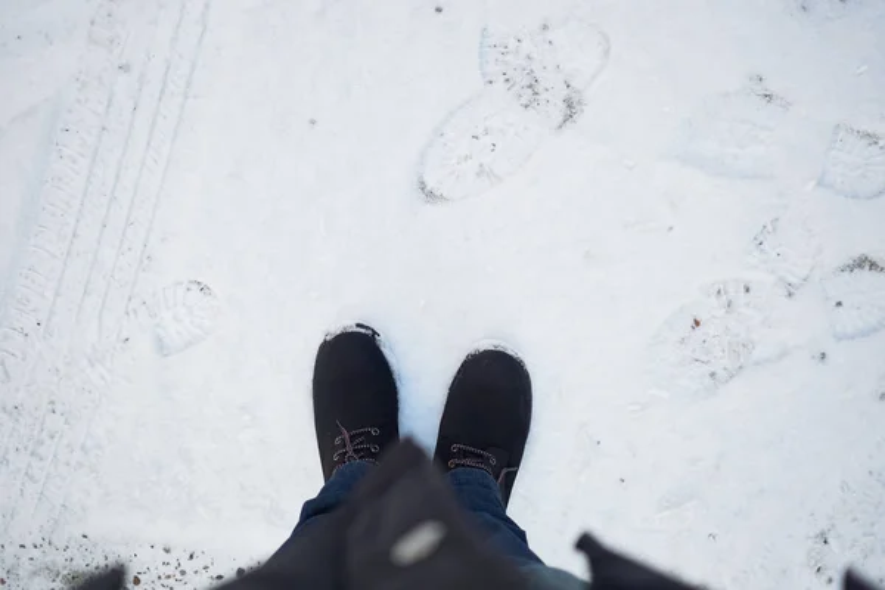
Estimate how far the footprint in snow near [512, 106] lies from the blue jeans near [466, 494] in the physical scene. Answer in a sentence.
A string stretched from the blue jeans near [466, 494] to the footprint in snow near [512, 106] would measure 468 millimeters.
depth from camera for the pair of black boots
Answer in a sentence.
The camera's distance to the pair of black boots comes out to 1037 millimeters.
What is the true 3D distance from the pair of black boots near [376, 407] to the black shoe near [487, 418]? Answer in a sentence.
distance from the pair of black boots near [376, 407] to the black shoe near [487, 418] is roughly 139 millimeters
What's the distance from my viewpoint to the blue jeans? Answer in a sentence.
Measured from the camera, the blue jeans are 974 millimeters away.
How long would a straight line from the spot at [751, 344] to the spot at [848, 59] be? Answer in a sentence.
In the real scene, the spot at [751, 344] and the spot at [848, 59] are separated by 359 millimeters, point to point.
